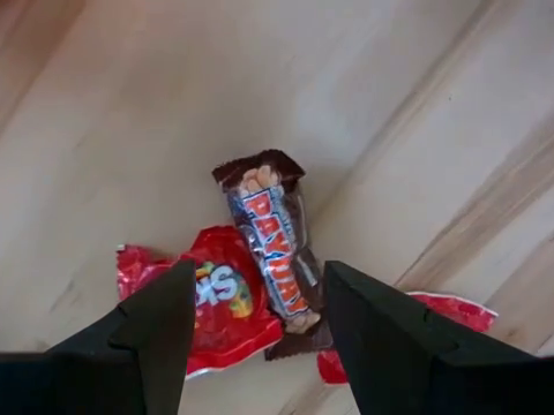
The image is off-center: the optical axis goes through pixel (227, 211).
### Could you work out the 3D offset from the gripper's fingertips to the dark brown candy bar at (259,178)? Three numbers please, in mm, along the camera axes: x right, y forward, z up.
4, 53, 33

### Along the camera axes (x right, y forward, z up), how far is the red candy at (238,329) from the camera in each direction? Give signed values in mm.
5, 166, -52

